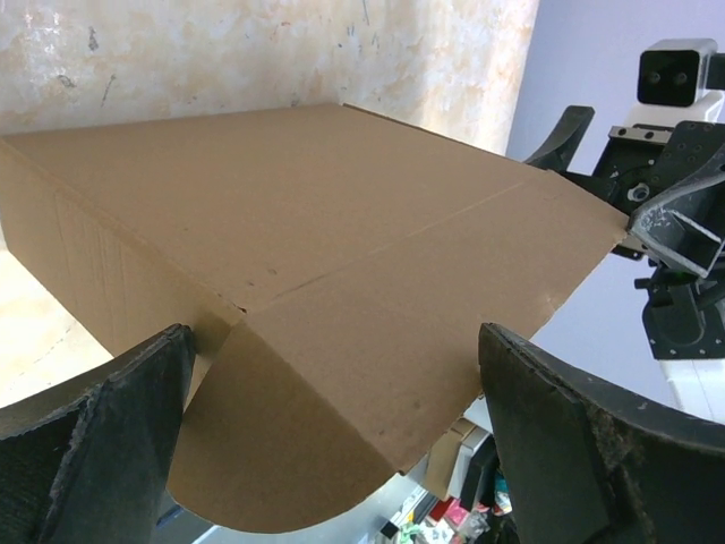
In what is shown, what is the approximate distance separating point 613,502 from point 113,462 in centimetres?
8.9

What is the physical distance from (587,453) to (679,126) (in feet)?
1.151

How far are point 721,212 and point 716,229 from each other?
0.011 meters

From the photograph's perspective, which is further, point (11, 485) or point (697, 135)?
point (697, 135)

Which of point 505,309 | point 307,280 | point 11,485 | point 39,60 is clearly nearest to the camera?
point 11,485

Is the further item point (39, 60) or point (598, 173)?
point (598, 173)

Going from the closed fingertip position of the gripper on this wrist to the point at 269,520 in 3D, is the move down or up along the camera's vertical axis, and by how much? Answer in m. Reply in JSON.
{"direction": "down", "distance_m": 0.045}

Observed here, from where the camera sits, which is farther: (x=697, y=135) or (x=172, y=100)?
(x=697, y=135)

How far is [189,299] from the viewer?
0.467 feet

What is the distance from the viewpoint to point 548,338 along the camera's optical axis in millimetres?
891

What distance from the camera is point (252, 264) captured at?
0.515ft

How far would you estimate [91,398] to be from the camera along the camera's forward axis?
8.5 centimetres

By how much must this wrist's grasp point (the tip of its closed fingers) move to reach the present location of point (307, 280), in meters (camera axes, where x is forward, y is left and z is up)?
(0.006, 0.009, 0.017)

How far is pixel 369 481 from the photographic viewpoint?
0.114 m

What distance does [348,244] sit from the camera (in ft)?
0.593

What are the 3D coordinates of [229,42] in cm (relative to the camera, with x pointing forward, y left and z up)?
(30.5, 8.5, 14.5)

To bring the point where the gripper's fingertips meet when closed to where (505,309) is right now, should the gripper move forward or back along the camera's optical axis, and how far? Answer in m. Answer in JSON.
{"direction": "forward", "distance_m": 0.027}

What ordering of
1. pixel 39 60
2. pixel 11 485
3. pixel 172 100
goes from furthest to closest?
pixel 172 100 > pixel 39 60 > pixel 11 485

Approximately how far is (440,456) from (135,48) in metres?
0.916

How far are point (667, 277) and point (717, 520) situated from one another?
41.6 cm

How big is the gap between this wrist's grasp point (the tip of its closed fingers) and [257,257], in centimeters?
3.8

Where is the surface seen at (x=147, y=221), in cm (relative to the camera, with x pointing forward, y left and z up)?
(16.9, 7.6, 1.8)

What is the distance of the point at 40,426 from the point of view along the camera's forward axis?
71 mm

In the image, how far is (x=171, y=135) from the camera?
0.259 metres

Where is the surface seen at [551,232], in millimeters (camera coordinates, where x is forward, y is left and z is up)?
(243, -91, 19)

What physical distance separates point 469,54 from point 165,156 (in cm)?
43.2

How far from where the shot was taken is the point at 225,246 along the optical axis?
0.164 meters
